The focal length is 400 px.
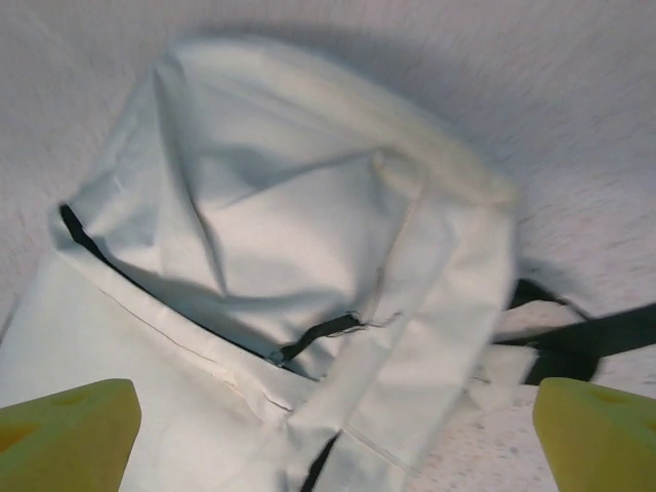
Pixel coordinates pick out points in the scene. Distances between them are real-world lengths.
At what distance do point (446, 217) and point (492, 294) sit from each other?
54 millimetres

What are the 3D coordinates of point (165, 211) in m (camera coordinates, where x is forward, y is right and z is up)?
(0.251, -0.103, 0.024)

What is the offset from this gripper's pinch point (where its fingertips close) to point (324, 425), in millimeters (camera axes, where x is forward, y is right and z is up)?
(152, -5, -73)

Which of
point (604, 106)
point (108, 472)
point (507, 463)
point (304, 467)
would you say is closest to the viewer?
point (108, 472)

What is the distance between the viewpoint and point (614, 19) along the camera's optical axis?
0.328 meters

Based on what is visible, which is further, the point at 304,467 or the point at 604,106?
the point at 604,106

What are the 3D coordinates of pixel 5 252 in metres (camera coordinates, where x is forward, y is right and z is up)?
(0.405, -0.331, -0.003)

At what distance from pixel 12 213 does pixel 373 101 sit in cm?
39.6

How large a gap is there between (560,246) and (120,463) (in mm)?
308

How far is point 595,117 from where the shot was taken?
0.314 m

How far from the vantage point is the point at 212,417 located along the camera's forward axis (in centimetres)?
25.5

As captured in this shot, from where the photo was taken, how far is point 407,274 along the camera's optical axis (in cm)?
24.9

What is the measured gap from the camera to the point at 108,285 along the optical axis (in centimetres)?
24.3

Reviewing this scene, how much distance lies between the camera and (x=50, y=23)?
46.7cm

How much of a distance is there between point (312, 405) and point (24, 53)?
0.523 metres

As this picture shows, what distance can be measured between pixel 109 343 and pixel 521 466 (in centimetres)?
29.8

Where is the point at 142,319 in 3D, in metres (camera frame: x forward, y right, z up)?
(0.234, -0.109, -0.041)

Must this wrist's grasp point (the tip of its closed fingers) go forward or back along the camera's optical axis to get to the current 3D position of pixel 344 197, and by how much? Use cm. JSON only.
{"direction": "forward", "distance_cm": 14.6}

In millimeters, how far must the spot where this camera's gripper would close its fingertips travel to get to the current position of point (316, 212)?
156

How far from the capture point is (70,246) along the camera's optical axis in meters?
0.262

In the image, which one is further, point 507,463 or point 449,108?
point 449,108

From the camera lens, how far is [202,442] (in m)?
0.255

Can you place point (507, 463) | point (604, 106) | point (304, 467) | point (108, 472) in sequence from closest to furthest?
point (108, 472) < point (304, 467) < point (507, 463) < point (604, 106)

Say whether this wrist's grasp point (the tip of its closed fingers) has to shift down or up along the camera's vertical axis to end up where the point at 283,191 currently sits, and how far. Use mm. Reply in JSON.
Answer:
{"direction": "up", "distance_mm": 70}

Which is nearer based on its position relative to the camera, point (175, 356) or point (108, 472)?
point (108, 472)

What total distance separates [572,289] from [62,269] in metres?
0.378

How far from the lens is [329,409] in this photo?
24.7cm
